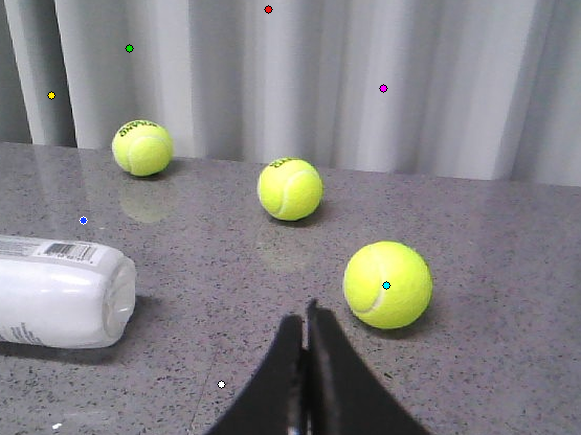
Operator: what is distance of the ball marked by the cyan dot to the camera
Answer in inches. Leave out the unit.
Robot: 14.4
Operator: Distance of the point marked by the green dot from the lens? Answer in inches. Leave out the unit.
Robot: 26.3
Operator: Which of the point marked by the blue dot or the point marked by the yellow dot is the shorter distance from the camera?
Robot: point marked by the blue dot
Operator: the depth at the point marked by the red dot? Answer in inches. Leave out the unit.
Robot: 23.8
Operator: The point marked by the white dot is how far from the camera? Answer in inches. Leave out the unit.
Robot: 13.6
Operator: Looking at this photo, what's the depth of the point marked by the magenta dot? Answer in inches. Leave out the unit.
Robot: 24.8
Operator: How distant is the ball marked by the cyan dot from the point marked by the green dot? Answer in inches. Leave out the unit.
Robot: 19.2
